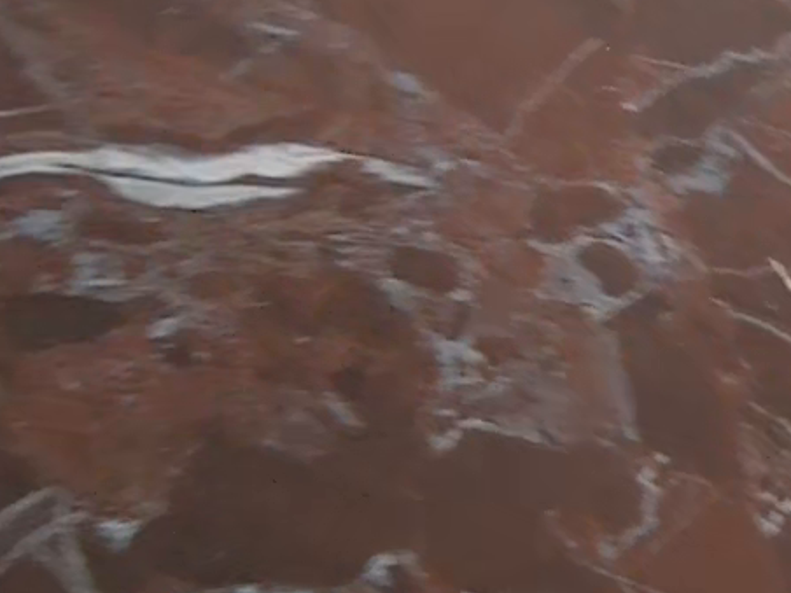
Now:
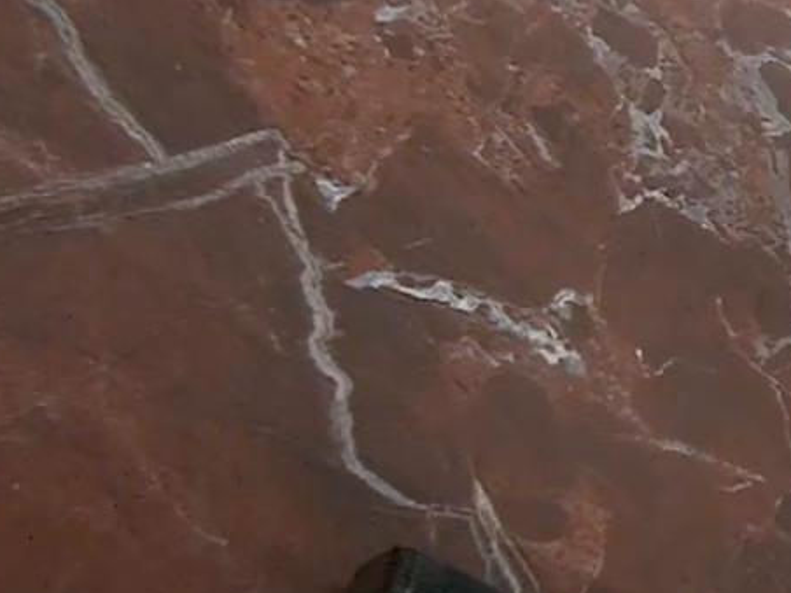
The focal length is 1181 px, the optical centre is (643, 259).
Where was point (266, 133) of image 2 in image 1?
[43, 491]
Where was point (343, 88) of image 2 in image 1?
[123, 419]
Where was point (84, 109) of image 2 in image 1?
out of view
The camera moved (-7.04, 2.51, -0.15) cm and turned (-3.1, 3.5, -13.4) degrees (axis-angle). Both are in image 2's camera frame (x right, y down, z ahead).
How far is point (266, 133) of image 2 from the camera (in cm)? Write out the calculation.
In image 1: (43, 491)
Lens distortion: small, but non-square pixels can throw off triangulation
Depth ~ 24.7 cm
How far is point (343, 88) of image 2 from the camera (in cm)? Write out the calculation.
In image 1: (123, 419)
Lens distortion: small, but non-square pixels can throw off triangulation
Depth ~ 26.1 cm
